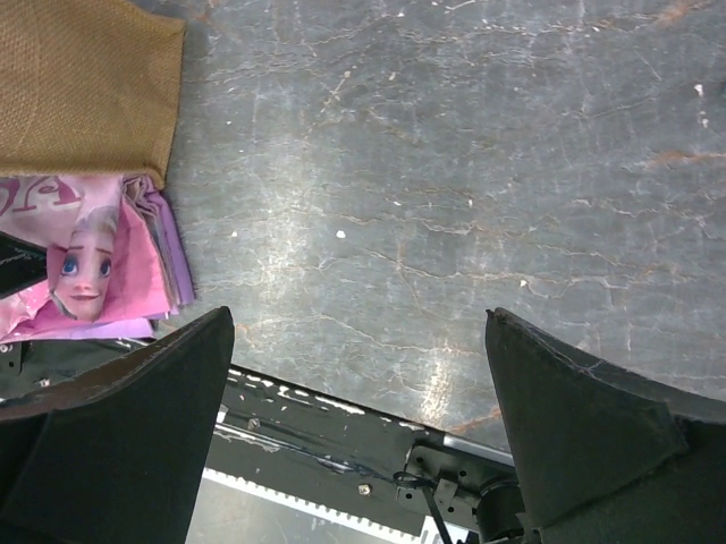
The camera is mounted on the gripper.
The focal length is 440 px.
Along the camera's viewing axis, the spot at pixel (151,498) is 9 cm out.
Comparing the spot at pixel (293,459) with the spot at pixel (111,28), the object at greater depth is the spot at pixel (293,459).
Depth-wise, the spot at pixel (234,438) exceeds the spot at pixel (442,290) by 6 cm.
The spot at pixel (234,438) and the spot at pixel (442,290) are 25 cm apart.
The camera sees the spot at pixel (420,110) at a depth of 35 cm.
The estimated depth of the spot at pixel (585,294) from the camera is 36 cm.
